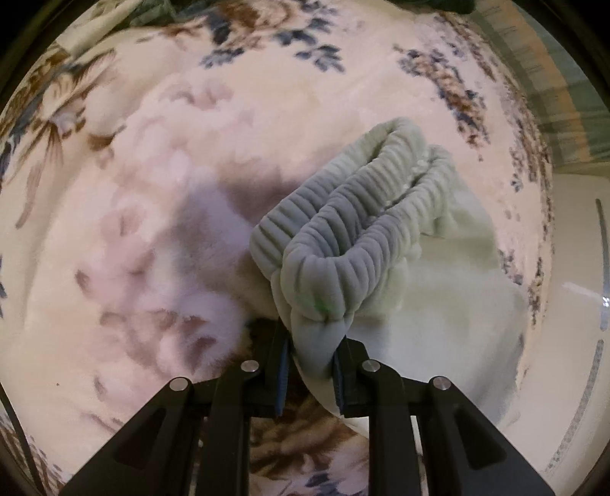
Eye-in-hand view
**Question:** Which one is farther, camera-wise: point (348, 100) or the floral blanket near (134, 229)?
**Answer:** point (348, 100)

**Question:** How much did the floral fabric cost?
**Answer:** The photo doesn't show its price, so I can't tell.

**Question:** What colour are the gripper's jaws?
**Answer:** black

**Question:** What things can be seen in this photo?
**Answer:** a gripper, a bunched-up garment or cloth, floral bedding, striped fabric

**Question:** farther from camera: point (445, 346) or point (197, 360)?
**Answer:** point (445, 346)

